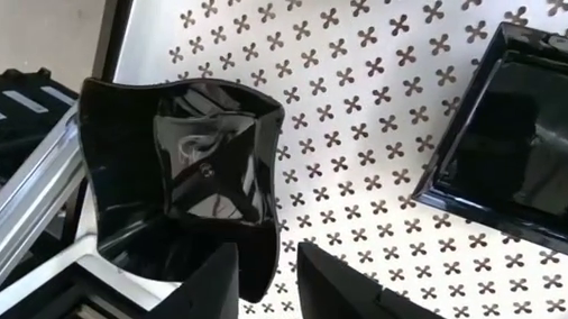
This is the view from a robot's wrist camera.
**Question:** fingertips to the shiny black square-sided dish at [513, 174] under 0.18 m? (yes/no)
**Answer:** yes

